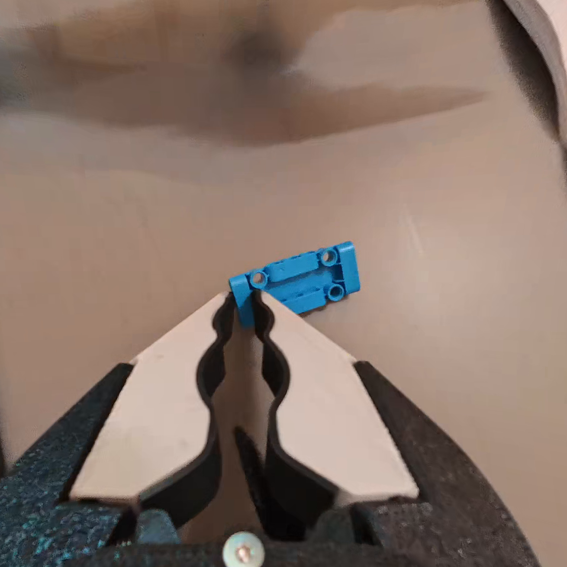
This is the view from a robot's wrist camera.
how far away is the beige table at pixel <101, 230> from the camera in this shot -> Seen from the camera, the beige table at pixel <101, 230> lies at a depth of 17.2 cm.
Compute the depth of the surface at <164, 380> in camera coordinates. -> The camera depth at the surface at <164, 380> is 8.4 cm.
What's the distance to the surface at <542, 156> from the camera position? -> The surface at <542, 156> lies at roughly 19.6 cm from the camera.
